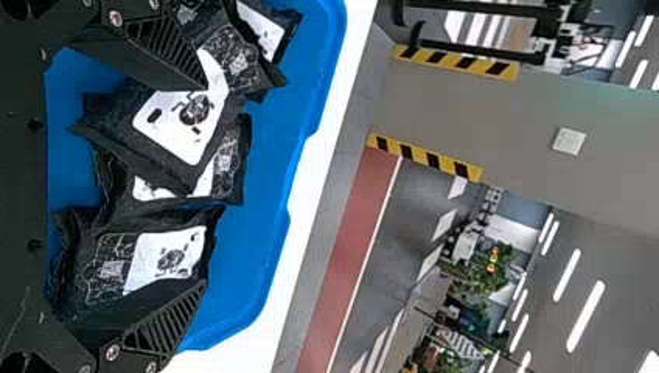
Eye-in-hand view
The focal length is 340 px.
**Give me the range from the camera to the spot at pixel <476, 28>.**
3.8 m

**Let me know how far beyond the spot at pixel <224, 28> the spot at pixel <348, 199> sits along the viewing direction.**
2.4 m

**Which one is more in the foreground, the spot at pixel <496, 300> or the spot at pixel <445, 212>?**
the spot at pixel <445, 212>

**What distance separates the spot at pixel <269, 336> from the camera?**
0.6 m

